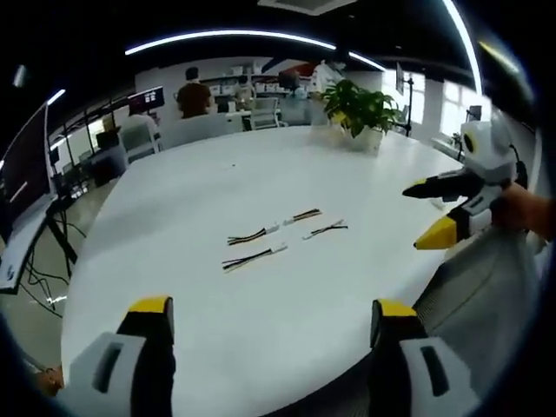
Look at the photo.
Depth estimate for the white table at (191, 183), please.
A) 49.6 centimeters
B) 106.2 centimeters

A

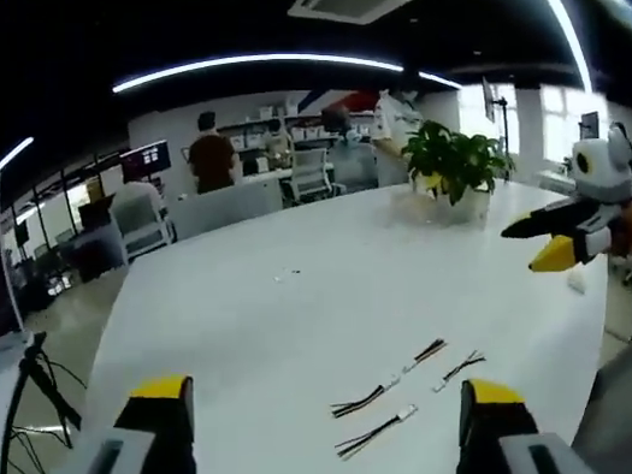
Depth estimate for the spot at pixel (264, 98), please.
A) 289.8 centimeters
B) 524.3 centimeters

B

